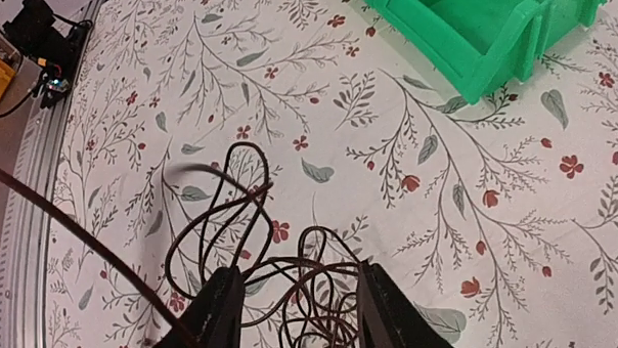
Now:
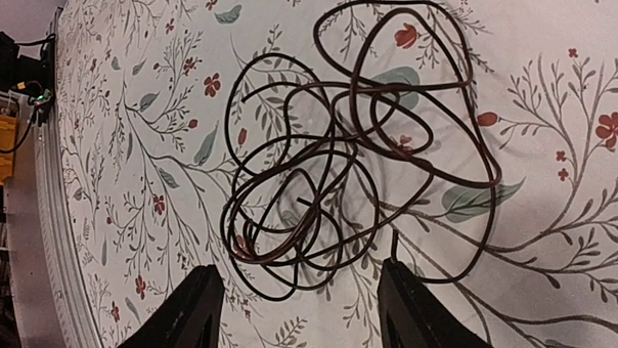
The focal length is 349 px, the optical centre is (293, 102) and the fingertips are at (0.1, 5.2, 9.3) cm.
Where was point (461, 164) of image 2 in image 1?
out of view
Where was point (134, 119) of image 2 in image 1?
[170, 200]
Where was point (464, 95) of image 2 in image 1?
out of view
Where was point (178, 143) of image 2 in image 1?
[221, 262]
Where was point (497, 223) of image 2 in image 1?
out of view
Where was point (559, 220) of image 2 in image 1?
out of view
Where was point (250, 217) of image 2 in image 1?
out of view
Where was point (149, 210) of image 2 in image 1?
[163, 299]
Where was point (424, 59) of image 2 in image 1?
[475, 312]
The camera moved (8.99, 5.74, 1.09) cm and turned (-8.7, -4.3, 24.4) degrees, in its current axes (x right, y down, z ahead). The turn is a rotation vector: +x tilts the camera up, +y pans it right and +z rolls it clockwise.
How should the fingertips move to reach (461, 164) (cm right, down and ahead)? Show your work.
Match in image 1: out of view, so can't triangulate
Estimated depth ≈ 12.3 cm
Right of the camera ≈ 6.5 cm
Down from the camera ≈ 2.4 cm
From the fingertips = (right, down, depth) − fingertips = (6.5, 2.4, 12.3) − (0.1, 5.2, 9.3) = (6.4, -2.8, 3.0) cm
Between the fingers? no
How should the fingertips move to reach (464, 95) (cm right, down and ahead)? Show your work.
Match in image 1: out of view, so can't triangulate
Estimated depth ≈ 12.7 cm
Right of the camera ≈ 6.8 cm
Down from the camera ≈ -0.3 cm
From the fingertips = (right, down, depth) − fingertips = (6.8, -0.3, 12.7) − (0.1, 5.2, 9.3) = (6.7, -5.5, 3.4) cm
Between the fingers? no
